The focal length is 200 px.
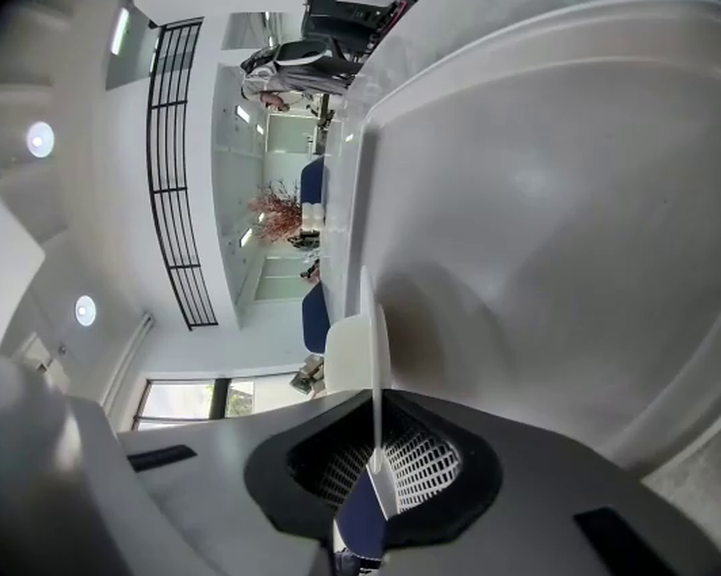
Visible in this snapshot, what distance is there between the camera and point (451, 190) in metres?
0.104

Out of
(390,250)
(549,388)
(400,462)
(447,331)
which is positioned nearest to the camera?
(549,388)

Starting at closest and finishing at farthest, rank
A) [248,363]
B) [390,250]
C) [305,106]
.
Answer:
[390,250] < [248,363] < [305,106]

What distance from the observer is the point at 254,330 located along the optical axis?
14.390 ft

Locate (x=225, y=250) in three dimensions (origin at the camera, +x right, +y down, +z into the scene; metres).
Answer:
(-2.701, -0.756, 3.745)

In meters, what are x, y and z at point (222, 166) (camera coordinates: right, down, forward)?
(-2.558, -2.223, 3.130)

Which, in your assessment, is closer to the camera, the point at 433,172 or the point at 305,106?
the point at 433,172

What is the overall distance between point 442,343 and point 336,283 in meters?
0.412

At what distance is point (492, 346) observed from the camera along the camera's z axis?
8.3 centimetres

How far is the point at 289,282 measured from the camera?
585.7cm

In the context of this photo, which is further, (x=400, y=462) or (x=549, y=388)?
(x=400, y=462)

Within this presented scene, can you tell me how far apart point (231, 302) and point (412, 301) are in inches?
190.77

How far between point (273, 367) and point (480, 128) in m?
4.445

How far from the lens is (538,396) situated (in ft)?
0.191

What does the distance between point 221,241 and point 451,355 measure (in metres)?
4.436

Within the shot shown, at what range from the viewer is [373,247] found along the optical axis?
21.5 centimetres

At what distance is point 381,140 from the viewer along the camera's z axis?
0.180 metres

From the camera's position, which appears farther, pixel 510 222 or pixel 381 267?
pixel 381 267

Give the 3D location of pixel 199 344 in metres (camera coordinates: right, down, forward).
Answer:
(-3.482, 1.202, 3.801)

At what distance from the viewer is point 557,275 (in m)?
0.054

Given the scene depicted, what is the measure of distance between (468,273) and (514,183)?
4.8 centimetres

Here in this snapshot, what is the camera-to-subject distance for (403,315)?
16.5 cm

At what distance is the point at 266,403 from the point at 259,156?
6162mm
